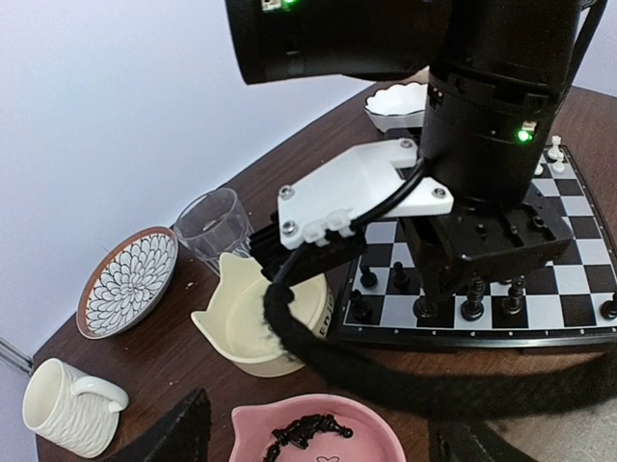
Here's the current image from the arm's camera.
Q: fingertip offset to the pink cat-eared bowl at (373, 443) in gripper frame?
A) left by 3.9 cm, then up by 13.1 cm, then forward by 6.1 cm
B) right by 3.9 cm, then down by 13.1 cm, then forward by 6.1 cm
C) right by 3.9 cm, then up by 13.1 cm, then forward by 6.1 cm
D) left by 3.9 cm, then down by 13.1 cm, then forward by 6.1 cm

B) right by 3.9 cm, then down by 13.1 cm, then forward by 6.1 cm

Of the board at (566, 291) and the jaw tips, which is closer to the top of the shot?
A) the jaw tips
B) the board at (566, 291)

B) the board at (566, 291)

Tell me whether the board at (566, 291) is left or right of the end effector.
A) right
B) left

A) right

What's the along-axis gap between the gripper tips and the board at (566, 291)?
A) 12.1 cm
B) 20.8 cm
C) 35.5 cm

A) 12.1 cm

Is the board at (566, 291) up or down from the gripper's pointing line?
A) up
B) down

B) down

